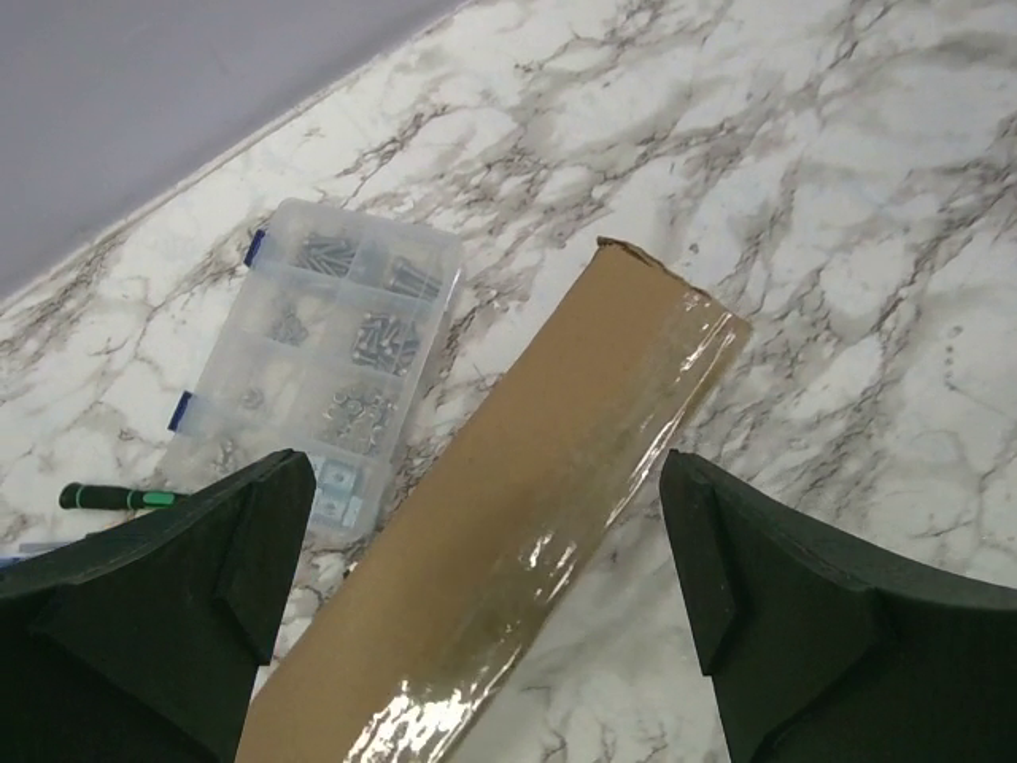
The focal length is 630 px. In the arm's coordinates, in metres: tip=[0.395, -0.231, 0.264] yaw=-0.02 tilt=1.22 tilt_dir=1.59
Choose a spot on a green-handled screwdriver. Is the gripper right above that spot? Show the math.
Green-handled screwdriver: at (112, 496)
Spot straight below the gripper: (516, 506)
Gap right in the picture ~ -0.292 m
Gap up in the picture ~ 0.039 m
Picture right, in the arm's axes = (cos(yaw), sin(yaw)) = (cos(-0.02), sin(-0.02)) = (1.000, -0.020)
Picture up, in the arm's axes = (-sin(yaw), cos(yaw)) = (0.020, 1.000)
Move = gap right * picture right + gap up * picture up = -0.292 * (1.000, -0.020) + 0.039 * (0.020, 1.000) = (-0.291, 0.045) m
New position = tip + move = (0.395, -0.231) + (-0.291, 0.045) = (0.104, -0.186) m
Length of the move = sqrt((-0.291)**2 + 0.045**2) = 0.294 m
Lined up (within 0.02 m)? 0.294 >= 0.02, so no
